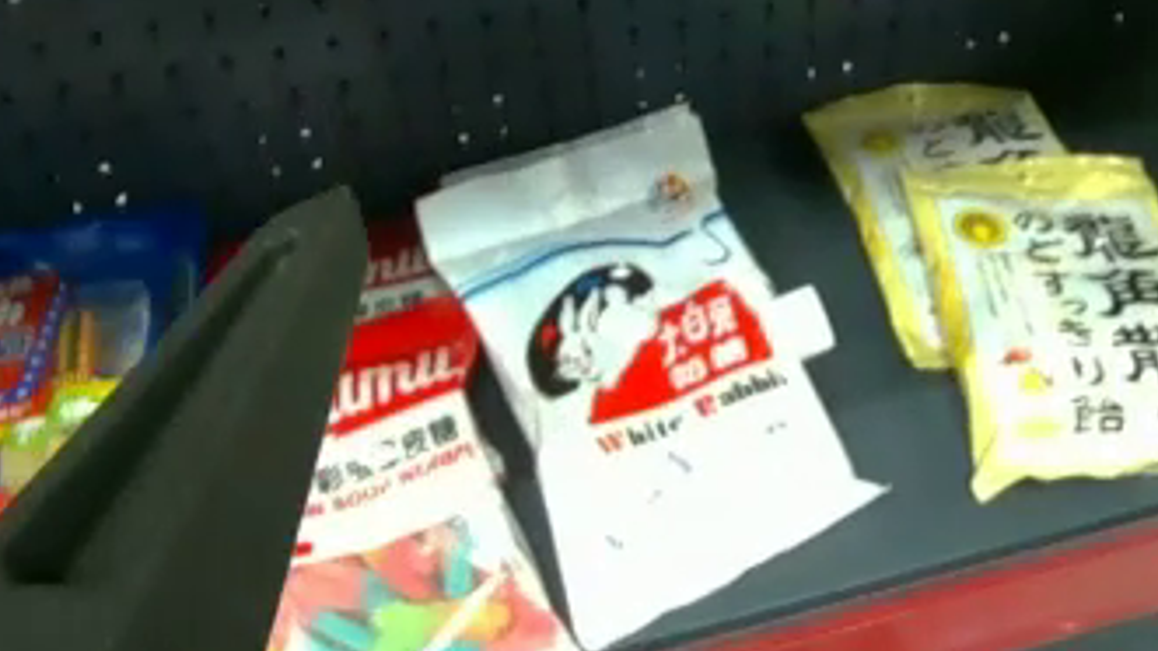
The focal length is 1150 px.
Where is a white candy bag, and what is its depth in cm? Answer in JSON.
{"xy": [596, 264], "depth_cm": 51.8}
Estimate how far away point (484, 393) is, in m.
0.510
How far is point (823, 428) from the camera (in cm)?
49.7
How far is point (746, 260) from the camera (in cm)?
52.7
